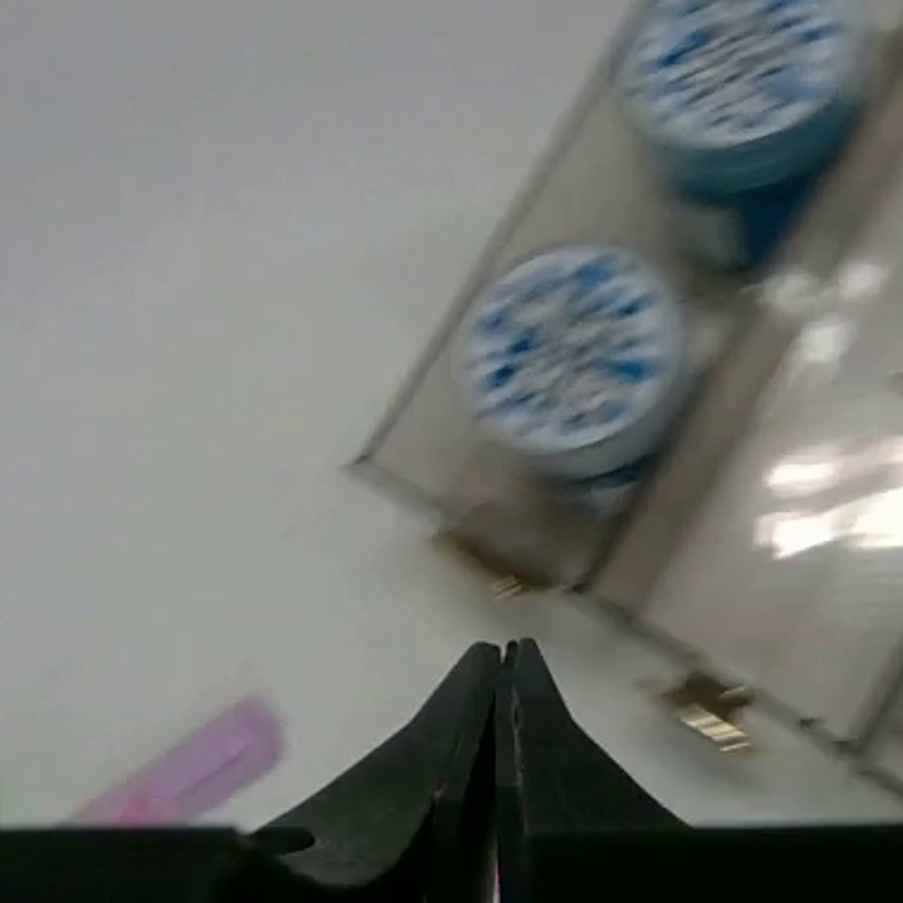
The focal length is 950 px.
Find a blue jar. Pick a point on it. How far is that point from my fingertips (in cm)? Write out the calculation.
Where the fingertips would meet: at (505, 660), depth: about 14.9 cm
Blue jar: at (742, 72), depth: about 25.6 cm
Forward = object depth - fingertip depth = 25.6 - 14.9 = 10.7 cm
Right of the fingertips: about 6.1 cm
Down from the fingertips: about -14.6 cm
Distance = sqrt(forward^2 + right^2 + down^2) = sqrt(10.7^2 + 6.1^2 + (-14.6)^2) = 19.1 cm
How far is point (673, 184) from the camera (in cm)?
27.9
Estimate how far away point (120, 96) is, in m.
0.435
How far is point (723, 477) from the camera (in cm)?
30.7
